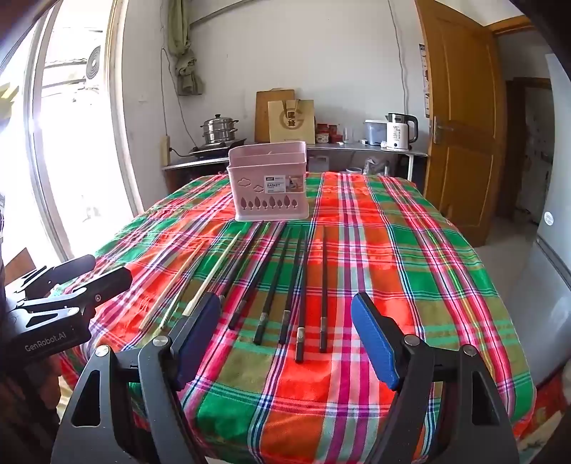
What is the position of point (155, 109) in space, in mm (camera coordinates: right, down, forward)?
(-947, -962, 1201)

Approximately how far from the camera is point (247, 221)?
42.8cm

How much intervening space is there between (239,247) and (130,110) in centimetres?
145.2

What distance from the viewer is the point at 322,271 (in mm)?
280

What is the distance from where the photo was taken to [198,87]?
4.833 ft

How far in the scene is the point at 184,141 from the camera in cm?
160.8

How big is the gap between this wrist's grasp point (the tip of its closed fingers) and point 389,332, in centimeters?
6.8

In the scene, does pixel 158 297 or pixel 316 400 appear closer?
pixel 316 400

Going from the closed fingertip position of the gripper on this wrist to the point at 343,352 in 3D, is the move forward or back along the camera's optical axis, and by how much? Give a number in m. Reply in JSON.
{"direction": "forward", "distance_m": 0.049}

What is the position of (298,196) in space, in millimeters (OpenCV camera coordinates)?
(26, -80, 399)

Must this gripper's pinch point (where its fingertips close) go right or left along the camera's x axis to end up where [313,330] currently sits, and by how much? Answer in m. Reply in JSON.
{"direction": "right", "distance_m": 0.028}

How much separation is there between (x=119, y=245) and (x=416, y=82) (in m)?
2.051

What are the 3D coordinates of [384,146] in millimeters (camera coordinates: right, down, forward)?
(642, -599, 1215)

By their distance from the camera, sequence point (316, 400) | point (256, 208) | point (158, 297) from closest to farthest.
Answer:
1. point (316, 400)
2. point (158, 297)
3. point (256, 208)

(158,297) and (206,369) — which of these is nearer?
(206,369)

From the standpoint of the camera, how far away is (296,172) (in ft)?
1.232

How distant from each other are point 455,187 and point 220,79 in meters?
2.025

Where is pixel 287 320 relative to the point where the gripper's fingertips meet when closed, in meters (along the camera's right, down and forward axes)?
(0.002, 0.048, 0.088)

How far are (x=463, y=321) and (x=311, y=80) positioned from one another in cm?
178.8

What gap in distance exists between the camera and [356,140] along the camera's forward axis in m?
1.517

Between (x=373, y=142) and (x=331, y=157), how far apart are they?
37.2 centimetres

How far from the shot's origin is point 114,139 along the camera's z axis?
101.0cm

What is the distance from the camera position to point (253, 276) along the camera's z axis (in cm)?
28.6

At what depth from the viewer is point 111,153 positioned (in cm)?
106.4

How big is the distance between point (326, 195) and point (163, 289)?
1.349 ft

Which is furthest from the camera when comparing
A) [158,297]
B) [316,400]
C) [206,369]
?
[158,297]
